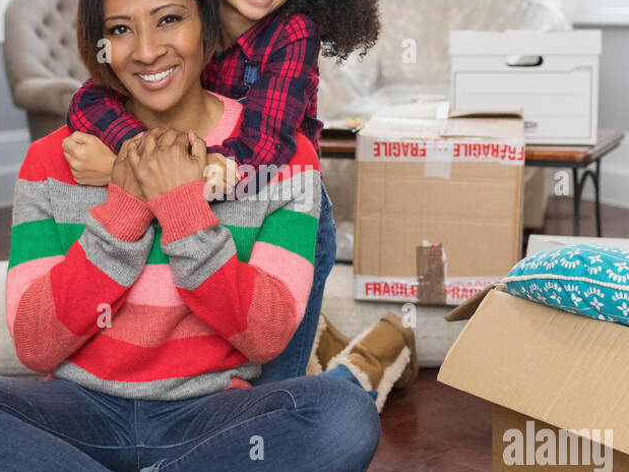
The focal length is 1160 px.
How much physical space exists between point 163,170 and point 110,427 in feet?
1.18

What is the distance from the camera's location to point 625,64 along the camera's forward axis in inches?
187

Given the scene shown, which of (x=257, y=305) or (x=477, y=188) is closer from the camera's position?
(x=257, y=305)

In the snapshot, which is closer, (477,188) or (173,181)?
(173,181)

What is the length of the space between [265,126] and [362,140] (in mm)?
786

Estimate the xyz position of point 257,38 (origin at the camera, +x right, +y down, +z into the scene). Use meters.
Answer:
(-0.09, -0.30, 1.76)

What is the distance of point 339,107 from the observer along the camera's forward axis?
3959mm

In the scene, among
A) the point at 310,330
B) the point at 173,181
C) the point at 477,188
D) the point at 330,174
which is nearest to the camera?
the point at 173,181

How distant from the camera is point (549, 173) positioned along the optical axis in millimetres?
4620

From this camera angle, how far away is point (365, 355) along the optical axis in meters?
2.25

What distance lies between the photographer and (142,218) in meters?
1.44

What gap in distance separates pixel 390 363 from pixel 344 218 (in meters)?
1.46

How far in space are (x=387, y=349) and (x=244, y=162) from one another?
2.83 ft

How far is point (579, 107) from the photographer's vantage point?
2.79 meters

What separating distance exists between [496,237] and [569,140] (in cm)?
54

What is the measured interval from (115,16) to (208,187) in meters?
0.26

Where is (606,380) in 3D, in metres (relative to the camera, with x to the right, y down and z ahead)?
(0.39, 0.19, 1.55)

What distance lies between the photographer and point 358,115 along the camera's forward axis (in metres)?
3.79

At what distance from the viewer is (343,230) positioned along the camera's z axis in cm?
351

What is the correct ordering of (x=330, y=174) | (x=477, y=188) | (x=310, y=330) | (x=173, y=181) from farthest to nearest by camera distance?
(x=330, y=174), (x=477, y=188), (x=310, y=330), (x=173, y=181)

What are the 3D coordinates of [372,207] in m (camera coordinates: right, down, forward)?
(0.12, -0.06, 2.42)

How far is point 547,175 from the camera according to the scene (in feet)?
15.1

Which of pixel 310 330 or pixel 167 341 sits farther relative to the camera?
pixel 310 330
